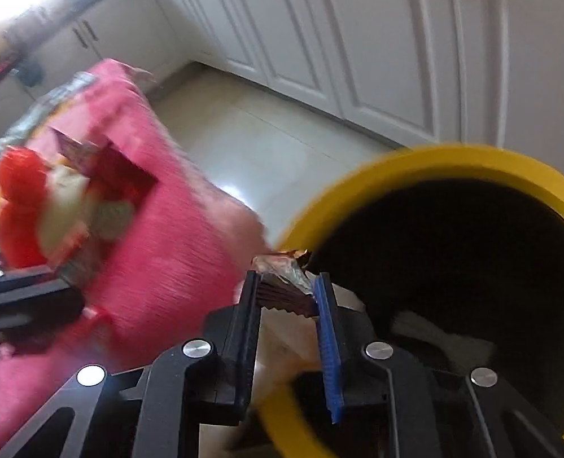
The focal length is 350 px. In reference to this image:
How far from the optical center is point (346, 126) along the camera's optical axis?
3.560 ft

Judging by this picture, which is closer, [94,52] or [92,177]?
[92,177]

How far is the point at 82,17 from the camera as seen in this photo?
1.287m

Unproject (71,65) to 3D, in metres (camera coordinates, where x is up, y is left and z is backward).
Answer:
(0.805, 1.083, -1.384)

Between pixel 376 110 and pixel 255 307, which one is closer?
pixel 255 307

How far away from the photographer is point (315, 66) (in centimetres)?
89.4

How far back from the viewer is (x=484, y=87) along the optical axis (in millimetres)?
497

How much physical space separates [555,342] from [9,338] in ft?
1.179

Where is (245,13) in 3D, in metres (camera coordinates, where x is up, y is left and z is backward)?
(0.693, 0.123, -0.961)

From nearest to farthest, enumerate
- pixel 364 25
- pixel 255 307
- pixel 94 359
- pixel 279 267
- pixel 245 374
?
pixel 245 374 < pixel 255 307 < pixel 279 267 < pixel 94 359 < pixel 364 25

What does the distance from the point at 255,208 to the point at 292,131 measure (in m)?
0.335

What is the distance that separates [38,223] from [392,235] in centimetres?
32.3

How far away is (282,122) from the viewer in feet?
4.076

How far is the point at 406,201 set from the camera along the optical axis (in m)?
0.285

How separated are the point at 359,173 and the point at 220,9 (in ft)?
3.682

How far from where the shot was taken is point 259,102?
1377 mm

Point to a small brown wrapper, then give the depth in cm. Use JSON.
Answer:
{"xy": [284, 278], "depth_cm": 13.0}

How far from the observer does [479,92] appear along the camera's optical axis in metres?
0.514
